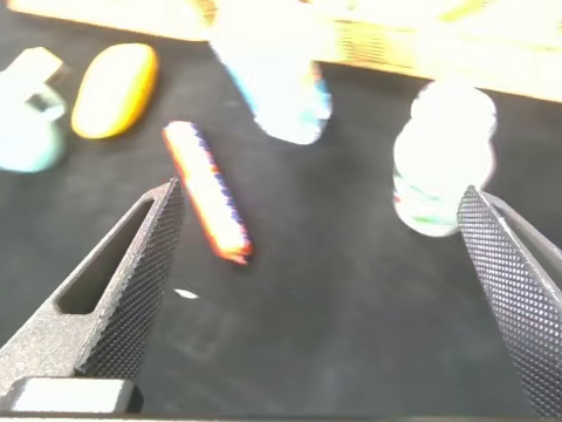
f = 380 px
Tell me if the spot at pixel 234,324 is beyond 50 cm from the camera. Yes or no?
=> No.
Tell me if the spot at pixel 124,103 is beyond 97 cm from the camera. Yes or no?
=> No.
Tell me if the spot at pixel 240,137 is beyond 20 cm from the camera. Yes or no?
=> Yes.
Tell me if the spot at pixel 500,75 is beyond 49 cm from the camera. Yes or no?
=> No.
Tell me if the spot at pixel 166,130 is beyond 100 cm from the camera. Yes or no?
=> No.
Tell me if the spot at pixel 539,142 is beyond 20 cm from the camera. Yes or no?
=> Yes.
